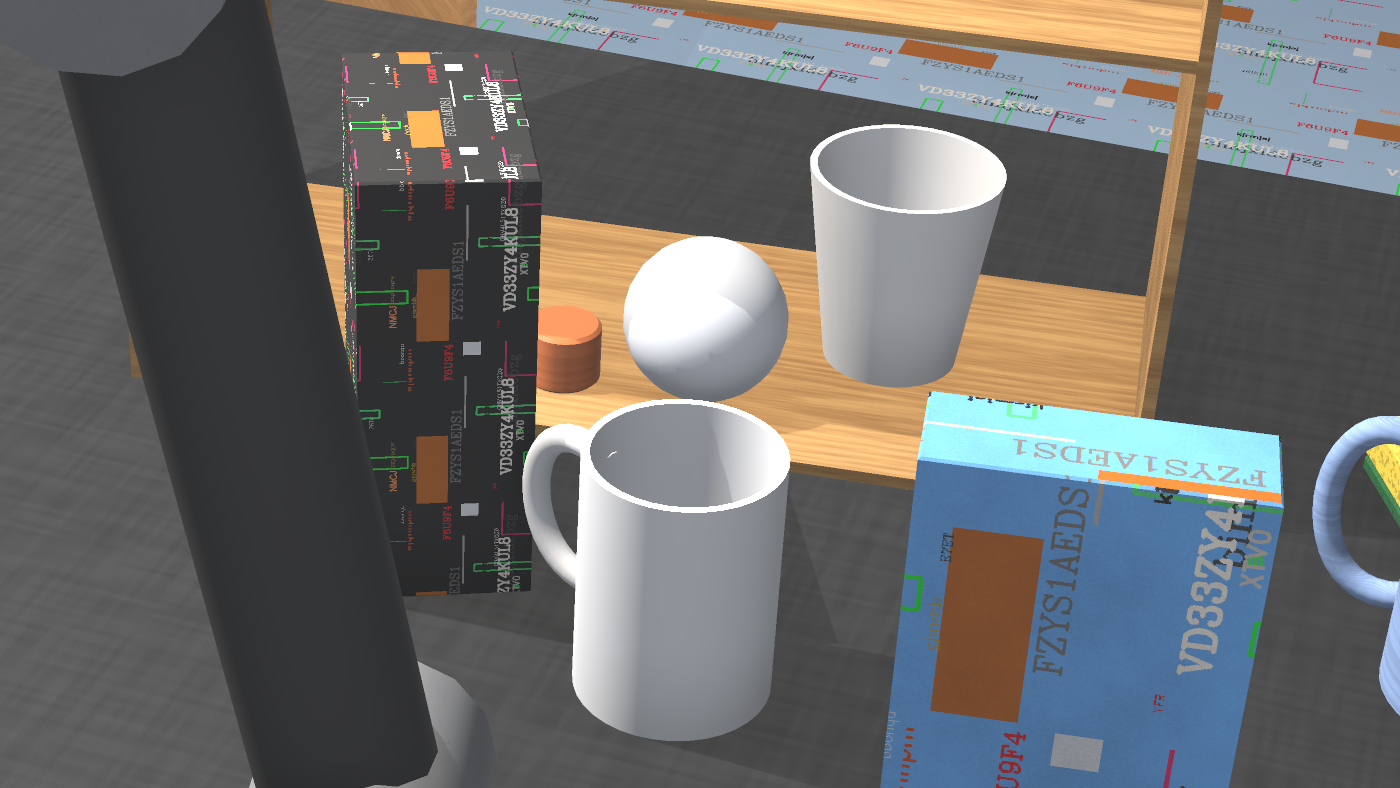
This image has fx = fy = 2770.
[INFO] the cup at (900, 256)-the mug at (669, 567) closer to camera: mug
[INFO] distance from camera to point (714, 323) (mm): 1085
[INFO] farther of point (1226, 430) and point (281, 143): point (1226, 430)
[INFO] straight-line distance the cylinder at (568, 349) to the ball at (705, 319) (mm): 64
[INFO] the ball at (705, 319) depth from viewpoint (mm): 1085
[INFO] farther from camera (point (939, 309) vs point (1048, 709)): point (939, 309)
